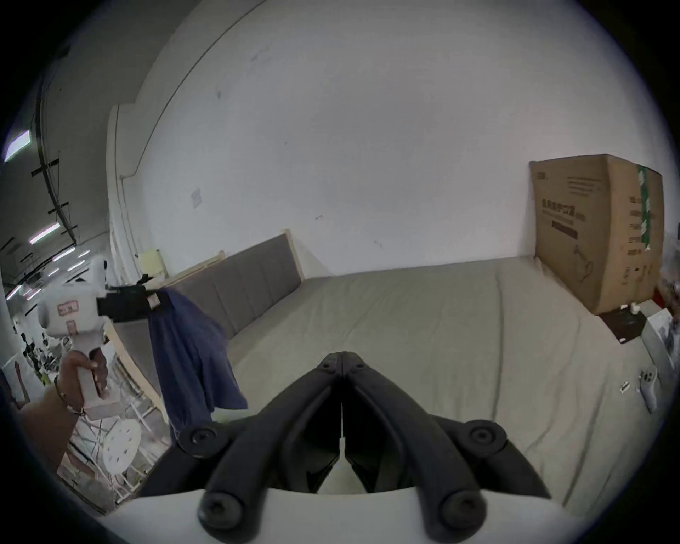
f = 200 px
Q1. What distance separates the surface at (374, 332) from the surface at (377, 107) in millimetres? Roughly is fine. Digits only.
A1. 1106

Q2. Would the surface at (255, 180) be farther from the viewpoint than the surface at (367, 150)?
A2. Yes

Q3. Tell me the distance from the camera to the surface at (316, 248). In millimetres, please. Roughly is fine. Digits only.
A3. 1353

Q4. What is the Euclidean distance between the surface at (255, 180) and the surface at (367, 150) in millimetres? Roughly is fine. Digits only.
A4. 873

